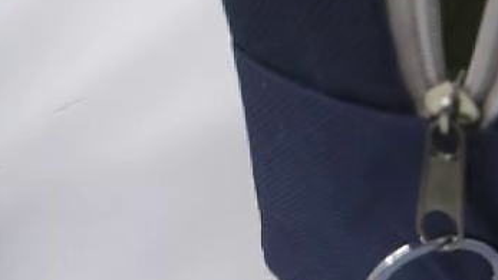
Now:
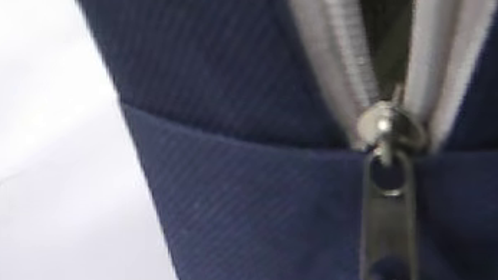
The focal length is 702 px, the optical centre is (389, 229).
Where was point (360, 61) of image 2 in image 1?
[434, 47]
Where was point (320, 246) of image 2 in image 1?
[379, 189]
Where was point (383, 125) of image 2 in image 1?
[446, 101]
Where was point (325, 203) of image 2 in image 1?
[389, 155]
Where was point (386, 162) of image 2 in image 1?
[444, 131]
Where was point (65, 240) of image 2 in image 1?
[124, 164]
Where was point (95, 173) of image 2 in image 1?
[149, 103]
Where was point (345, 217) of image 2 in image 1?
[404, 167]
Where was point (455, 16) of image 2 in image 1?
out of view
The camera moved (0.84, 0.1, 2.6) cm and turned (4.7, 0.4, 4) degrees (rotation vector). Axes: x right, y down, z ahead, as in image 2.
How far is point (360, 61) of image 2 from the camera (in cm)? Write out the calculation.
In image 1: (434, 47)
Lens distortion: small
With the camera's turn undone = (434, 47) rotated by (-4.7, -0.4, -4) degrees = (418, 105)
Disparity in x = 418 - 360 = 58 px
Pixels from centre = 418 - 389 = 29 px
Depth = (focal length · move right - pixels from centre · move ahead) / disparity = (702 · 0.84 - 29 · 2.6) / 58 = (589.68 - 75.4) / 58 = 514.28 / 58 = 8.9 cm
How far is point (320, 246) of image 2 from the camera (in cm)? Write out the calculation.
In image 1: (379, 189)
Lens distortion: small
With the camera's turn undone = (379, 189) rotated by (-4.7, -0.4, -4) degrees = (373, 248)
Disparity in x = 373 - 320 = 53 px
Pixels from centre = 373 - 389 = -16 px
Depth = (focal length · move right - pixels from centre · move ahead) / disparity = (702 · 0.84 - (-16) · 2.6) / 53 = (589.68 - (-41.6)) / 53 = 631.28 / 53 = 11.9 cm
